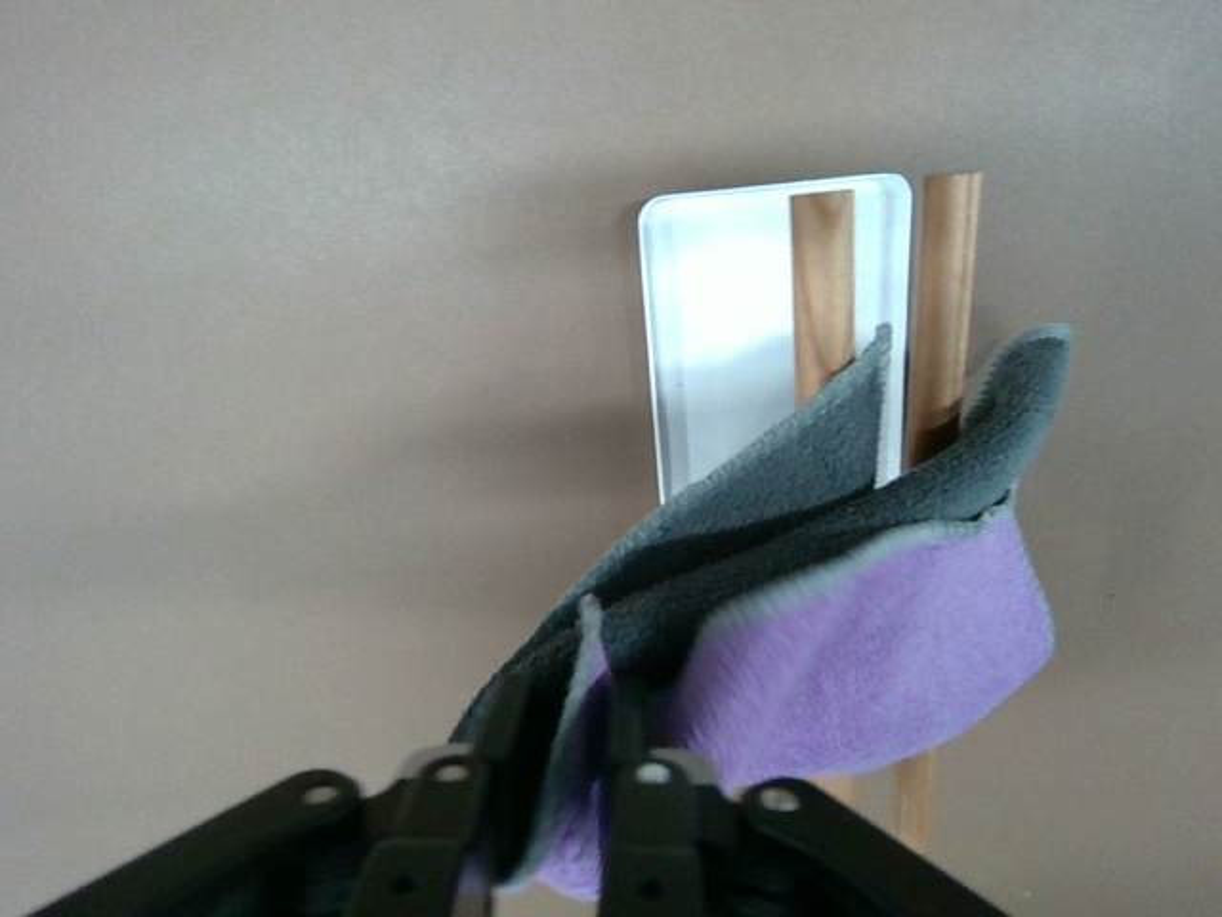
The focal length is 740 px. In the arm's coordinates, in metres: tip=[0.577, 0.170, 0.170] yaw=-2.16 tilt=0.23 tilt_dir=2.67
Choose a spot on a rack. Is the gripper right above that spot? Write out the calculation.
Rack: pixel (825, 287)
Spot straight below the gripper: (570, 746)
Offset right in the image ≈ 0.063 m
Offset up in the image ≈ 0.095 m
Image right, in the arm's axes = (cos(yaw), sin(yaw)) = (cos(-2.16), sin(-2.16)) = (-0.556, -0.831)
Image up, in the arm's axes = (-sin(yaw), cos(yaw)) = (0.831, -0.556)
Move = offset right × image right + offset up × image up = 0.063 × (-0.556, -0.831) + 0.095 × (0.831, -0.556) = (0.044, -0.105) m
Target = tip + move = (0.577, 0.170) + (0.044, -0.105) = (0.621, 0.065) m
Distance to move = √(0.044² + (-0.105)²) = 0.114 m
Lined up (within 0.02 m)? 0.114 ≥ 0.02, so no
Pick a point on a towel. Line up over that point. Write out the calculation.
Towel: pixel (841, 612)
Spot straight below the gripper: (570, 746)
Offset right in the image ≈ 0.060 m
Offset up in the image ≈ 0.028 m
Image right, in the arm's axes = (cos(yaw), sin(yaw)) = (cos(-2.16), sin(-2.16)) = (-0.556, -0.831)
Image up, in the arm's axes = (-sin(yaw), cos(yaw)) = (0.831, -0.556)
Move = offset right × image right + offset up × image up = 0.060 × (-0.556, -0.831) + 0.028 × (0.831, -0.556) = (-0.010, -0.065) m
Target = tip + move = (0.577, 0.170) + (-0.010, -0.065) = (0.567, 0.105) m
Distance to move = √((-0.010)² + (-0.065)²) = 0.066 m
Lined up already (within 0.02 m)? 0.066 ≥ 0.02, so no
